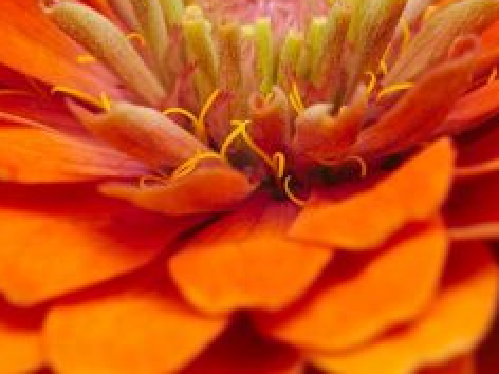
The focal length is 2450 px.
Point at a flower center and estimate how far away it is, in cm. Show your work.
Location: (265, 34)
Edges: (45, 9), (476, 47)
Size in the image = sqrt((476 - 45)^2 + (47 - 9)^2) = 433 px
Actual size ≈ 3.1 cm
Depth = focal length * actual size / size in the image = 2450 * 3.1 / 433 = 17.5 cm
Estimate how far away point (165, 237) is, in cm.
15.6
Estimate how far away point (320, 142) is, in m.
0.165
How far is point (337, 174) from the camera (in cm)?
16.8
